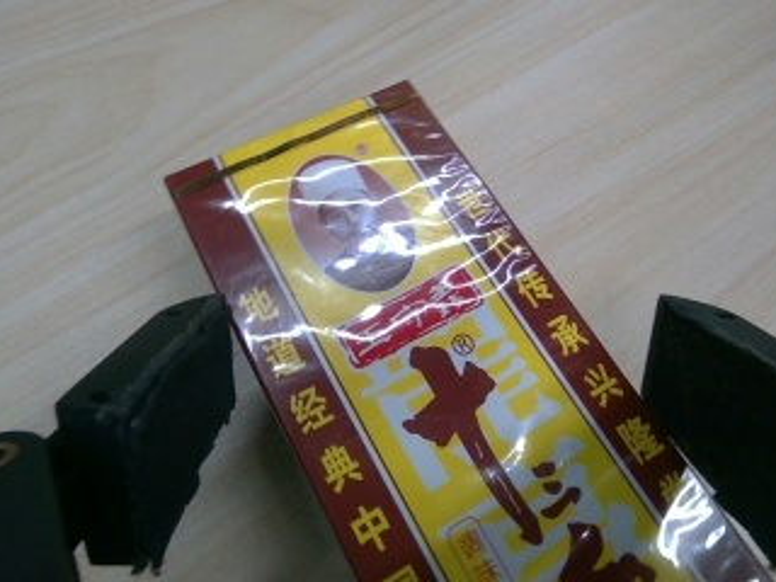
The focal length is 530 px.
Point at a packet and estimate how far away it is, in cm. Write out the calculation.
Location: (493, 466)
Edge pixels: (313, 489), (570, 303)
Apparent size = √((570 − 313)² + (489 − 303)²) = 317 px
Real size ≈ 5.9 cm
Distance from the camera = focal length × real size / apparent size = 530 × 5.9 / 317 = 9.9 cm
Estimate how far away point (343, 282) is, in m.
0.101
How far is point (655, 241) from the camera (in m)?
0.138
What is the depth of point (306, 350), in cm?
9.6
